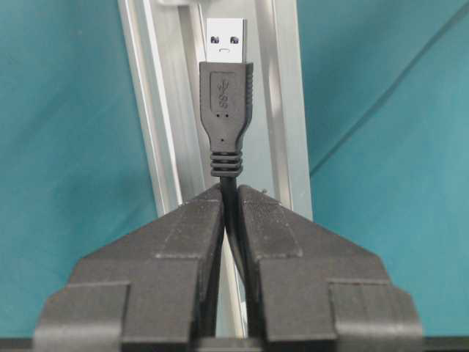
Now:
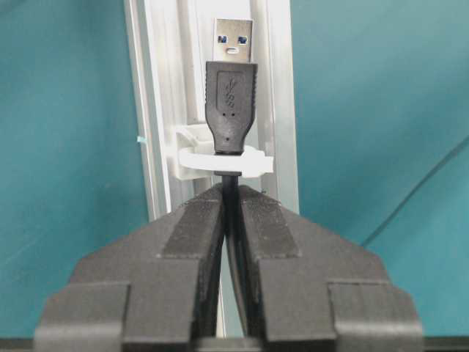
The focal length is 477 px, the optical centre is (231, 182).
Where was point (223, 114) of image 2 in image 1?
moved
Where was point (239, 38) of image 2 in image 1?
moved
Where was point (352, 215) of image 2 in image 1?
[353, 82]
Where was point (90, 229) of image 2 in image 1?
[65, 83]
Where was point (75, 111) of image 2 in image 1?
out of view
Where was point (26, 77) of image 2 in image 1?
out of view
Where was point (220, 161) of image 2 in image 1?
moved
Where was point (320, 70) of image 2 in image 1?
out of view
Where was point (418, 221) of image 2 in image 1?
[422, 92]
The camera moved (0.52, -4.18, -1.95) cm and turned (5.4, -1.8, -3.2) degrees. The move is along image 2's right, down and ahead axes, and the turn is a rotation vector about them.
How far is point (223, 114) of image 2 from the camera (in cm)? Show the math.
Match in image 1: it moved, so can't triangulate
Depth ≈ 14.9 cm
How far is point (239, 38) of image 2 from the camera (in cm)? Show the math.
Match in image 1: it moved, so can't triangulate
Depth ≈ 14.4 cm
